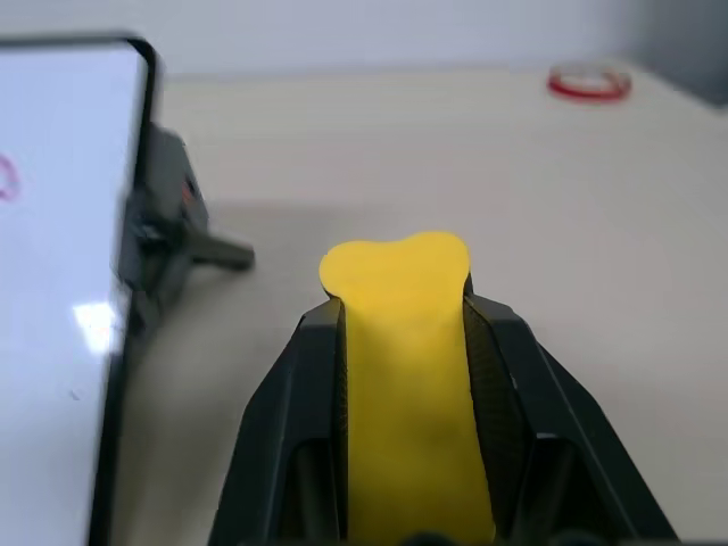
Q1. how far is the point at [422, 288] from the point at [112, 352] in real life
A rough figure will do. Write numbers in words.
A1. eighty-nine millimetres

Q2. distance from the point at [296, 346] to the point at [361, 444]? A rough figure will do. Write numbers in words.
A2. twenty-five millimetres

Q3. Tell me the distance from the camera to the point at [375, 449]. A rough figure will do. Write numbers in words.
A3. eighty-three millimetres

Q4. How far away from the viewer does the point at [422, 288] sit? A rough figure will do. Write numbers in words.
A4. ninety-nine millimetres

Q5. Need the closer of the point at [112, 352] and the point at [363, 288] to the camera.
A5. the point at [363, 288]

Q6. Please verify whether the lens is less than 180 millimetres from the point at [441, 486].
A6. yes

